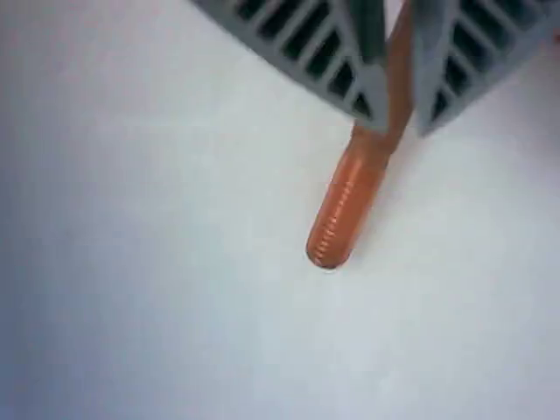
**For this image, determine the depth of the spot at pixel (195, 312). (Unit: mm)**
approximately 164 mm

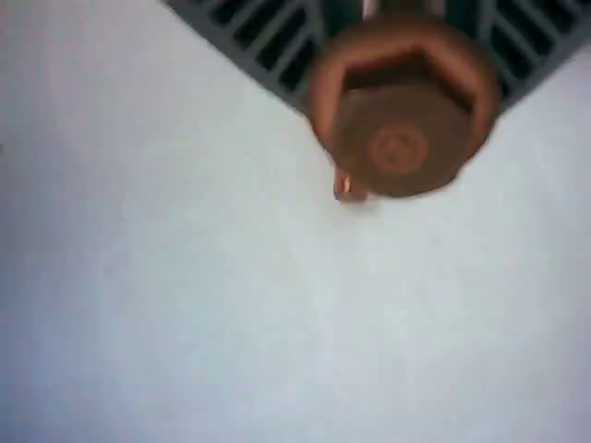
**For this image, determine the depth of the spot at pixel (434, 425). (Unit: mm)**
approximately 282 mm

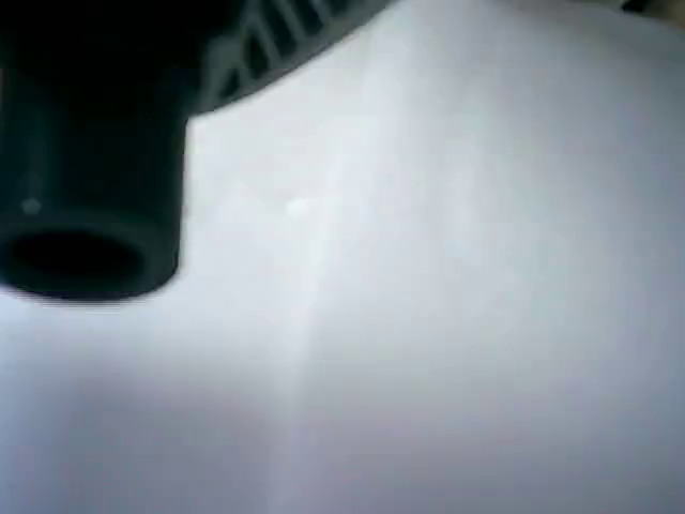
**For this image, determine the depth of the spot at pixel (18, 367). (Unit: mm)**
approximately 203 mm

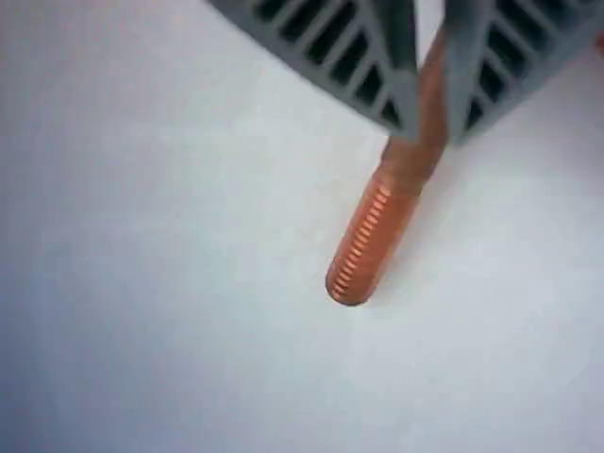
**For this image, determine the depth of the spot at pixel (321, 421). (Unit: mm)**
approximately 156 mm

